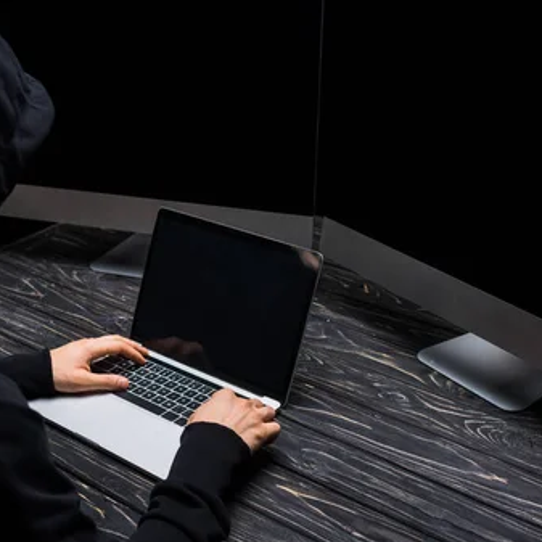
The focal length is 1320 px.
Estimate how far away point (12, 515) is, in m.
1.492
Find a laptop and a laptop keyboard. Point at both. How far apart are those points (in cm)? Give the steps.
Laptop: at (198, 338), depth ≈ 204.5 cm
Laptop keyboard: at (158, 388), depth ≈ 199.1 cm
Offset across the image ≈ 9.4 cm
Depth offset = 204.5 - 199.1 = 5.4 cm
Distance = √(offset across the image² + depth offset²) = √(9.4² + 5.4²) = 10.8 cm
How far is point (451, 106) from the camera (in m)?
2.000
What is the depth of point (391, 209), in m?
2.137
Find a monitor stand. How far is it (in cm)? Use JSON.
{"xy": [489, 372], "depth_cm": 209.2}
